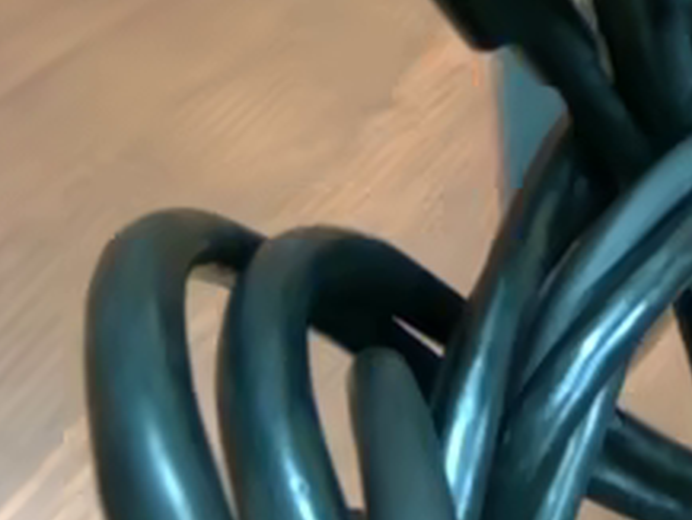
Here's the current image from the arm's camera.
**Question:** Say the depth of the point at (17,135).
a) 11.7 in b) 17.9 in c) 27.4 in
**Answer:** c

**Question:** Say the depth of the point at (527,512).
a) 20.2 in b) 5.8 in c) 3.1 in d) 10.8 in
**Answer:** c

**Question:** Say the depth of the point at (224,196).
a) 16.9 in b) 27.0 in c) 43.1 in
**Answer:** b

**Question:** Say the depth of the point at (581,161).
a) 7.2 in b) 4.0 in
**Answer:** b

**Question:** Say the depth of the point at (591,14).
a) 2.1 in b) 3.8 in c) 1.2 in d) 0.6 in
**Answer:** b

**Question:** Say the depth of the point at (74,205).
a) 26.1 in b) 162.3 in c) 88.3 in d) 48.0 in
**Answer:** a

